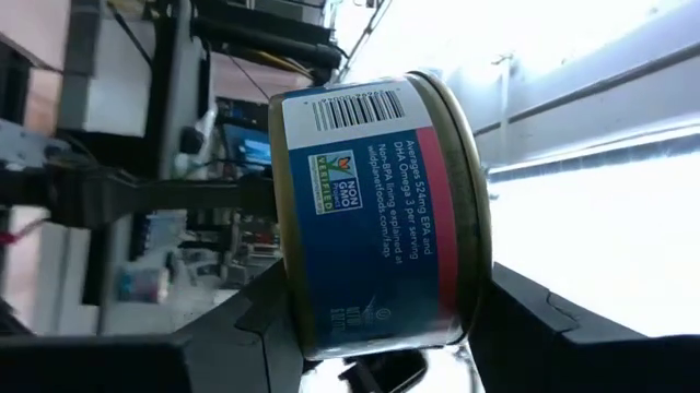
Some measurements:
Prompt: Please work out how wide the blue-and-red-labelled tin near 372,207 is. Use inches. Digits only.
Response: 1.8

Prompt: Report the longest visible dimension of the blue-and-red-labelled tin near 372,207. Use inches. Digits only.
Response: 2.7

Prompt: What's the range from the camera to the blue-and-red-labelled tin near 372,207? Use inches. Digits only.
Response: 3.1

